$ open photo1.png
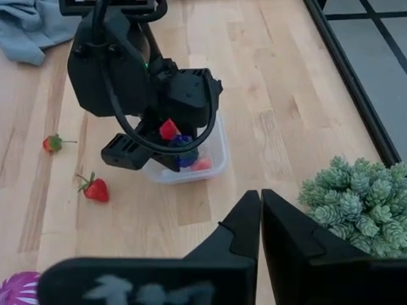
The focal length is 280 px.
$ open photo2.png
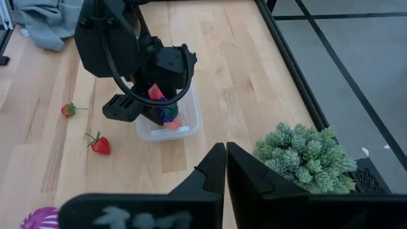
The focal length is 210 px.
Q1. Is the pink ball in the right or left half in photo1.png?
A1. Left.

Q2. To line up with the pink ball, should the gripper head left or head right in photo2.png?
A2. Left.

